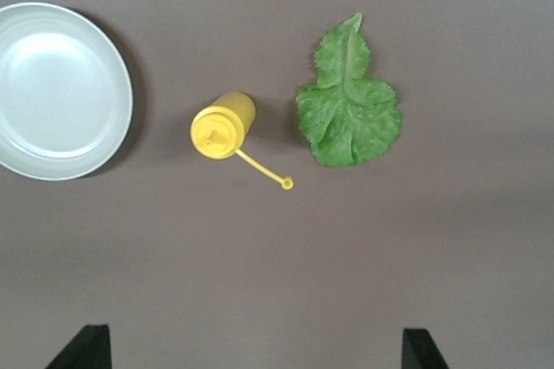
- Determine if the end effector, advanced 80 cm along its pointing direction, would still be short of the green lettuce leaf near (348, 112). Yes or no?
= No
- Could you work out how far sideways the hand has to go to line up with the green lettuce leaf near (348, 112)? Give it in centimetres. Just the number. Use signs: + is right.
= 7.7
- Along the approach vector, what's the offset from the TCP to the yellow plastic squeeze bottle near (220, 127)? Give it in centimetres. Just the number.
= 27.3
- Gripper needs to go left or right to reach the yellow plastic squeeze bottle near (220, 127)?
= left
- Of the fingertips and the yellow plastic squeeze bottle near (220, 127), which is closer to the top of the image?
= The yellow plastic squeeze bottle near (220, 127)
